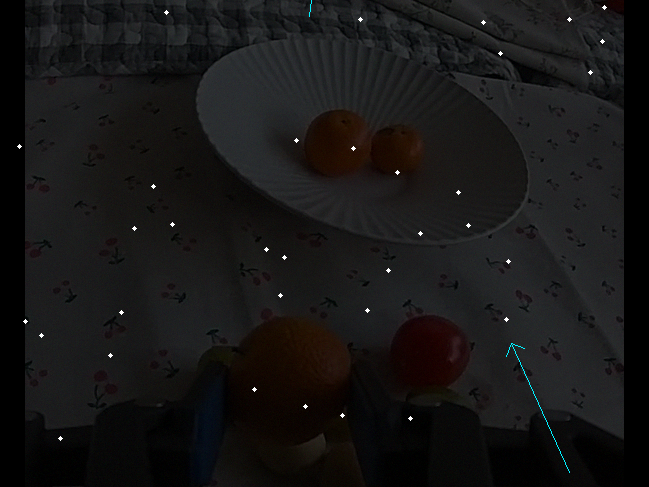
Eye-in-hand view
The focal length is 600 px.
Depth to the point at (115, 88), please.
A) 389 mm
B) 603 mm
A
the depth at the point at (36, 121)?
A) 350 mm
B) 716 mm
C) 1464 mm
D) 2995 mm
A
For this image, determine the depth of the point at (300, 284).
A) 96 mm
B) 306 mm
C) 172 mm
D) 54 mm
B
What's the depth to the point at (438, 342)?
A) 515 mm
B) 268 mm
B
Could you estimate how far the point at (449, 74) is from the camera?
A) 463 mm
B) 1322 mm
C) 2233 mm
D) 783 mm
A
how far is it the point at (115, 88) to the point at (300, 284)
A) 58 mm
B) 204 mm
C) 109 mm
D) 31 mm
B
